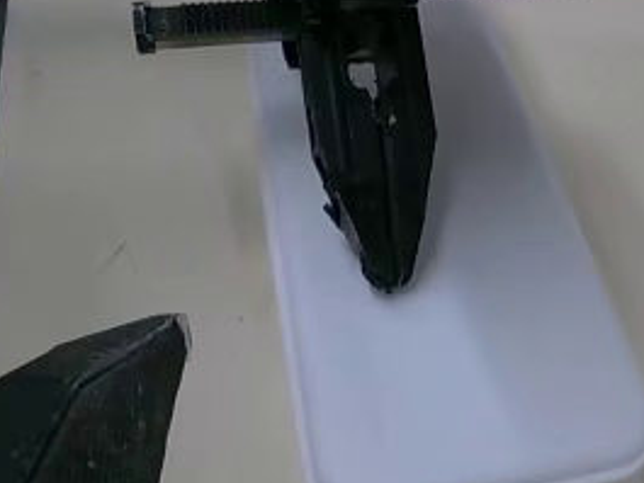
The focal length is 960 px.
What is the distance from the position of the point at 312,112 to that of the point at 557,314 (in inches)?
3.38

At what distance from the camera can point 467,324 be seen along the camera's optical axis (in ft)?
0.852

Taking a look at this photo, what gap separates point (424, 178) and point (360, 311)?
0.134 ft

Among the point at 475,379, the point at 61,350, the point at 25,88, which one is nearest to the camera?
the point at 61,350

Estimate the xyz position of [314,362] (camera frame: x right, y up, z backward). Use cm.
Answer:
(-0.1, -3.2, -25.8)

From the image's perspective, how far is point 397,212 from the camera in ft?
0.835

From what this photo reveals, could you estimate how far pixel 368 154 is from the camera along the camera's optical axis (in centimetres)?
25.2

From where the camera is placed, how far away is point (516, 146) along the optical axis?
297mm

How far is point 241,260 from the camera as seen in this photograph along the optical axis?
0.300 metres

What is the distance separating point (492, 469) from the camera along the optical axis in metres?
0.232

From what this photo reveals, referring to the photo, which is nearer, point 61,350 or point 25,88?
point 61,350

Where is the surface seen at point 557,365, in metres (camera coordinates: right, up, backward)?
(0.062, -0.033, -0.247)

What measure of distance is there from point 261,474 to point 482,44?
0.164m

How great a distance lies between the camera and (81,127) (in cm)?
35.5

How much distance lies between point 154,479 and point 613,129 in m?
0.254

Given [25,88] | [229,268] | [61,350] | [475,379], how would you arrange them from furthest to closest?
[25,88], [229,268], [475,379], [61,350]

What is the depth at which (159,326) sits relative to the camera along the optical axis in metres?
0.099

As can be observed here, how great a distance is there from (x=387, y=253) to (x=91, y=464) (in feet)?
0.598

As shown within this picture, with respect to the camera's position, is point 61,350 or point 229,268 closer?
point 61,350

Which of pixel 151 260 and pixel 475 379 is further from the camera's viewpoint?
pixel 151 260

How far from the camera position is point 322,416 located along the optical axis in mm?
248

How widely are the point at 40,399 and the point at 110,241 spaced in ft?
0.799

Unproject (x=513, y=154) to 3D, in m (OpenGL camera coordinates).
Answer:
(0.060, 0.027, -0.295)
